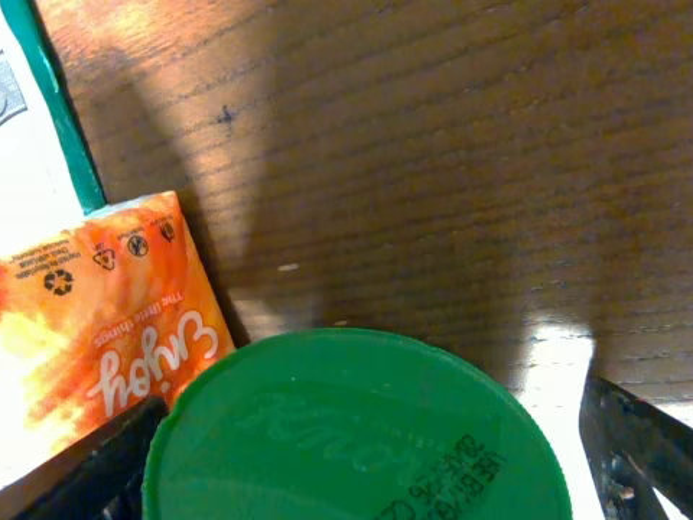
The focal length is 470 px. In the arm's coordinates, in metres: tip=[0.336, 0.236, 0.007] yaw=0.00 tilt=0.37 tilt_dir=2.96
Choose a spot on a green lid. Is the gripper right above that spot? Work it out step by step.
Green lid: pixel (342, 425)
Where the gripper would land: (393, 379)
Offset right in the picture ≈ 0.004 m
Offset up in the picture ≈ 0.018 m (as if seen from straight overhead; perspective puts the point's pixel below the landing spot)
Picture right, in the arm's axes = (cos(yaw), sin(yaw)) = (cos(0.00), sin(0.00)) = (1.000, 0.000)
Picture up, in the arm's axes = (-sin(yaw), cos(yaw)) = (0.000, 1.000)
Move = offset right × picture right + offset up × picture up = 0.004 × (1.000, 0.000) + 0.018 × (0.000, 1.000) = (0.004, 0.018) m
Goal = tip + move = (0.336, 0.236) + (0.004, 0.018) = (0.340, 0.254) m
Length of the move = √(0.004² + 0.018²) = 0.018 m
Lined up (within 0.02 m)? 0.018 < 0.02, so yes
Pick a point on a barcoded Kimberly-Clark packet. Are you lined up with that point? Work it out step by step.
Barcoded Kimberly-Clark packet: pixel (70, 327)
Where the gripper would land: (393, 379)
Offset right in the picture ≈ -0.049 m
Offset up in the picture ≈ 0.025 m
Picture right, in the arm's axes = (cos(yaw), sin(yaw)) = (cos(0.00), sin(0.00)) = (1.000, 0.000)
Picture up, in the arm's axes = (-sin(yaw), cos(yaw)) = (0.000, 1.000)
Move = offset right × picture right + offset up × picture up = -0.049 × (1.000, 0.000) + 0.025 × (0.000, 1.000) = (-0.049, 0.025) m
Goal = tip + move = (0.336, 0.236) + (-0.049, 0.025) = (0.287, 0.261) m
Length of the move = √((-0.049)² + 0.025²) = 0.055 m
Lined up (within 0.02 m)? 0.055 ≥ 0.02, so no
